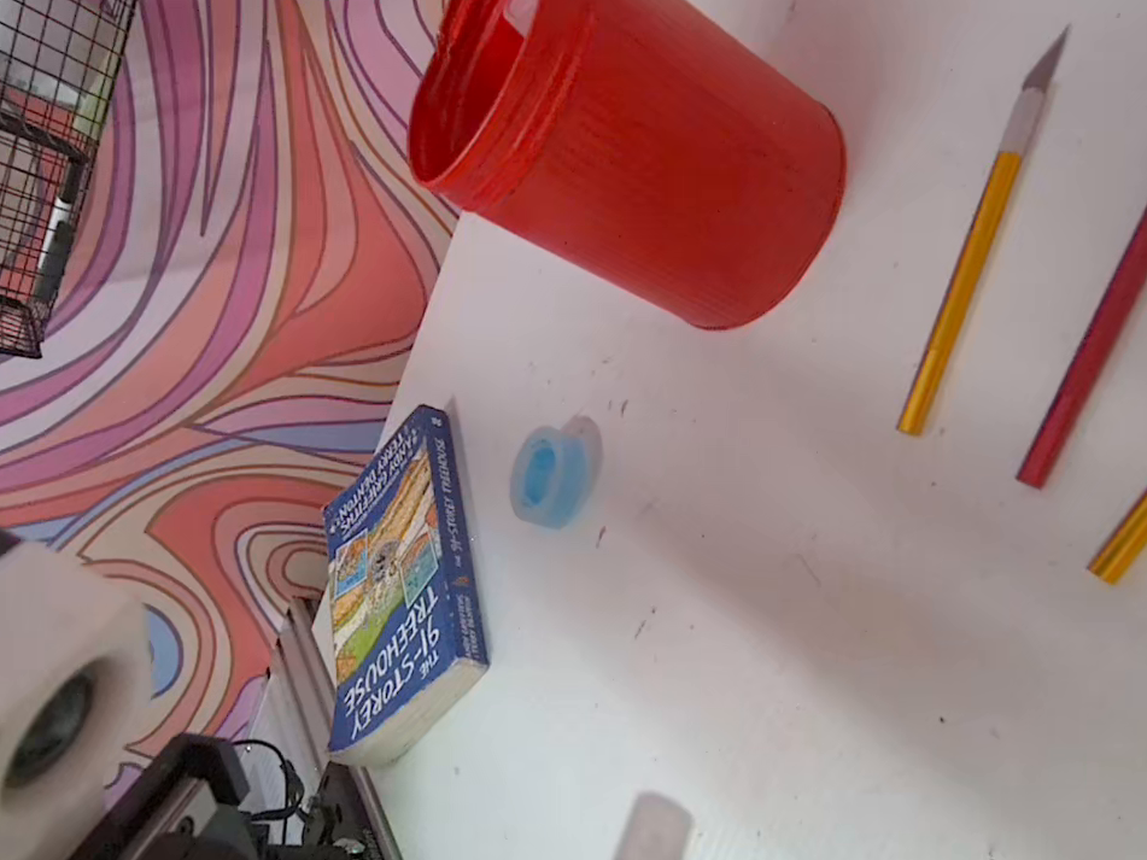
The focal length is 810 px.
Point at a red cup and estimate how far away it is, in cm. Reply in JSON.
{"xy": [597, 122], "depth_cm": 28.0}
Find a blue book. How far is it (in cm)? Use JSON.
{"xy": [404, 600], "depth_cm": 52.6}
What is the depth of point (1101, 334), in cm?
24.1
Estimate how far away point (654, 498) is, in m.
0.393
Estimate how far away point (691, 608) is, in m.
0.356
